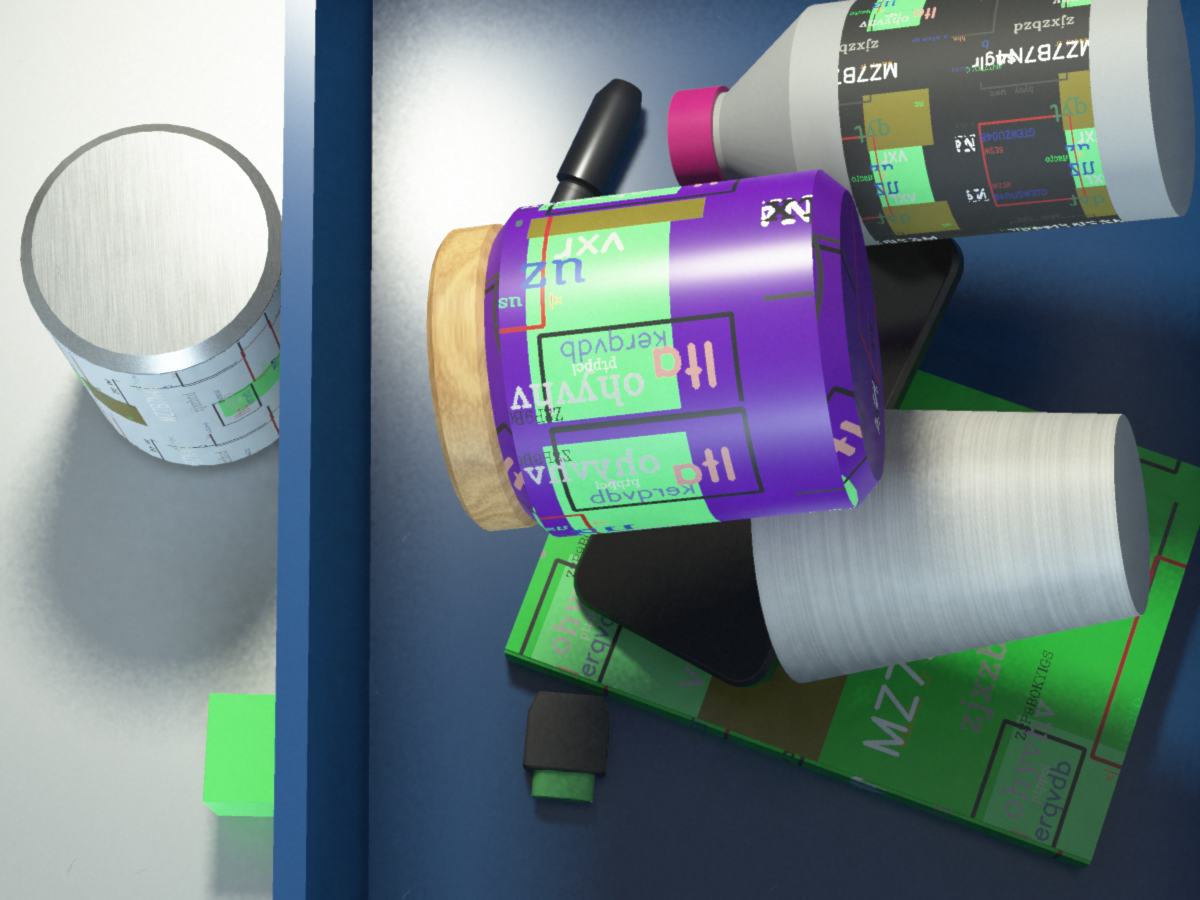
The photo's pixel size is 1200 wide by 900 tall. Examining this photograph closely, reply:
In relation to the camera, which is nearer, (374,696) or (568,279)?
(568,279)

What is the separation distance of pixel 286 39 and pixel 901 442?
193 millimetres

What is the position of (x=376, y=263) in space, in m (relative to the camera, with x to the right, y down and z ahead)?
(-0.071, -0.059, 0.881)

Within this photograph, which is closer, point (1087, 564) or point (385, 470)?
point (1087, 564)

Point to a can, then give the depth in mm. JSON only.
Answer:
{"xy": [164, 288], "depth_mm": 767}

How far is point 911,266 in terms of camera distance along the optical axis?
799 mm

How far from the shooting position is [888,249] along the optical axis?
803 mm

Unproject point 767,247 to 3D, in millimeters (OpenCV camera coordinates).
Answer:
(40, -49, 667)

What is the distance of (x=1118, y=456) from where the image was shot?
2.368 ft

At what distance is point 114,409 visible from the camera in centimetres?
82.0

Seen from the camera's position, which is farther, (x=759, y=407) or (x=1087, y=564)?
(x=1087, y=564)

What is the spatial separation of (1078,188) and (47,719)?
35.2cm

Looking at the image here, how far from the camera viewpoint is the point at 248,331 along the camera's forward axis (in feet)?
2.523

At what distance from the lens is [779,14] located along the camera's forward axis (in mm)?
902

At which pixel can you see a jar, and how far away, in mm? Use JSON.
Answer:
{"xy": [659, 358], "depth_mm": 666}

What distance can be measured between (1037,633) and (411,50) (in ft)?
0.986

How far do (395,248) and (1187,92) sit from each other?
0.257 m

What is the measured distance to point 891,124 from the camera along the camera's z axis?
74.1cm

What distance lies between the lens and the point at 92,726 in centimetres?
84.7
